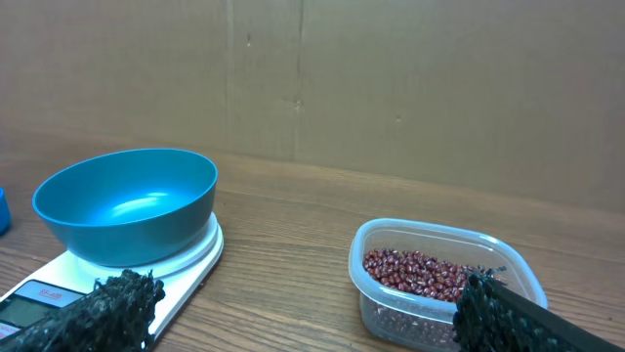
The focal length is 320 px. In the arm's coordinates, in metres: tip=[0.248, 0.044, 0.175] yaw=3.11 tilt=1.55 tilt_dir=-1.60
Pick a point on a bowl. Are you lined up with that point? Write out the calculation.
Bowl: at (122, 205)
Where the gripper would land if lowered vertically: below the image
Gap right in the image ≈ -0.221 m
Gap up in the image ≈ 0.256 m
Image right, in the arm's axes = (cos(yaw), sin(yaw)) = (cos(3.11), sin(3.11)) = (-1.000, 0.032)
Image up, in the arm's axes = (-sin(yaw), cos(yaw)) = (-0.032, -1.000)
Move = gap right * image right + gap up * image up = -0.221 * (-1.000, 0.032) + 0.256 * (-0.032, -1.000) = (0.213, -0.263) m
Goal = tip + move = (0.248, 0.044) + (0.213, -0.263) = (0.461, -0.219) m
Length of the move = sqrt(0.213^2 + (-0.263)^2) = 0.338 m
Lined up (within 0.02 m)? 0.338 >= 0.02, so no
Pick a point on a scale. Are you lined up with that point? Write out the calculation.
Scale: at (62, 282)
Where the gripper would land if lowered vertically: below the image
Gap right in the image ≈ -0.229 m
Gap up in the image ≈ 0.155 m
Image right, in the arm's axes = (cos(yaw), sin(yaw)) = (cos(3.11), sin(3.11)) = (-1.000, 0.032)
Image up, in the arm's axes = (-sin(yaw), cos(yaw)) = (-0.032, -1.000)
Move = gap right * image right + gap up * image up = -0.229 * (-1.000, 0.032) + 0.155 * (-0.032, -1.000) = (0.224, -0.162) m
Goal = tip + move = (0.248, 0.044) + (0.224, -0.162) = (0.472, -0.118) m
Length of the move = sqrt(0.224^2 + (-0.162)^2) = 0.276 m
Lined up (within 0.02 m)? 0.276 >= 0.02, so no
